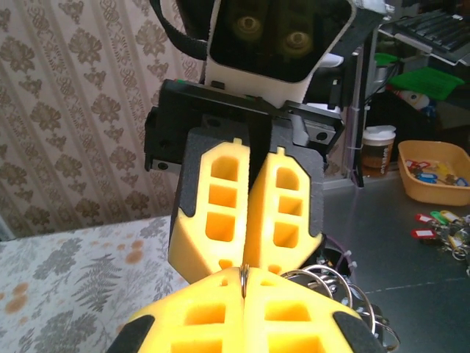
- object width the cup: 7.9 centimeters.
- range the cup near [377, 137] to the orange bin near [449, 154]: 24.3 centimeters.
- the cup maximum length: 14.4 centimeters.
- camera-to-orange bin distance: 82.1 centimeters.
